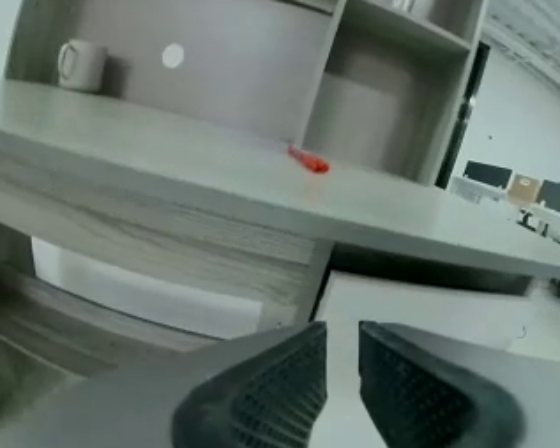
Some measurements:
The distance from the camera to the red marker located at (306, 161) is 242 millimetres.
Measured from the camera, the closer of the surface at (251, 380) and the surface at (472, 230) is the surface at (251, 380).
Depth comparison of the surface at (507, 126) and the surface at (260, 274): the farther is the surface at (507, 126).
The depth of the surface at (532, 152) is 2748 millimetres.
Seen from the camera, the surface at (460, 80) lies at a depth of 361 millimetres.
The distance from the camera to the surface at (491, 196) is 2305 millimetres.
